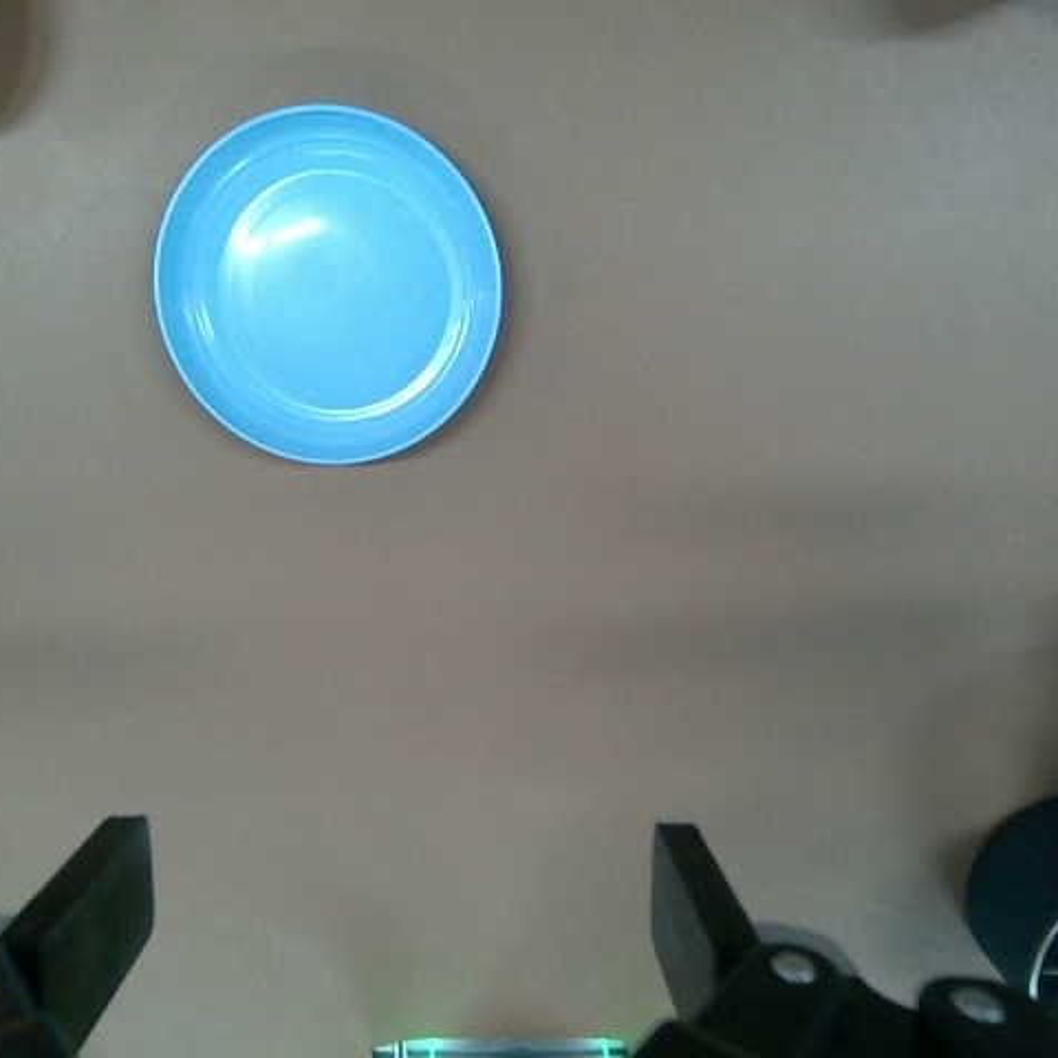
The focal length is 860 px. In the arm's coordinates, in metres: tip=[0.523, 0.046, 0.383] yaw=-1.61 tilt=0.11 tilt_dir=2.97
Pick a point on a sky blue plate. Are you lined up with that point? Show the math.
Sky blue plate: pixel (329, 283)
Spot straight below the gripper: (451, 490)
Offset right in the image ≈ -0.070 m
Offset up in the image ≈ 0.125 m
Image right, in the arm's axes = (cos(yaw), sin(yaw)) = (cos(-1.61), sin(-1.61)) = (-0.039, -0.999)
Image up, in the arm's axes = (-sin(yaw), cos(yaw)) = (0.999, -0.039)
Move = offset right * image right + offset up * image up = -0.070 * (-0.039, -0.999) + 0.125 * (0.999, -0.039) = (0.128, 0.065) m
New position = tip + move = (0.523, 0.046) + (0.128, 0.065) = (0.651, 0.111) m
Distance to move = sqrt(0.128^2 + 0.065^2) = 0.144 m
Lined up (within 0.02 m)? 0.144 >= 0.02, so no
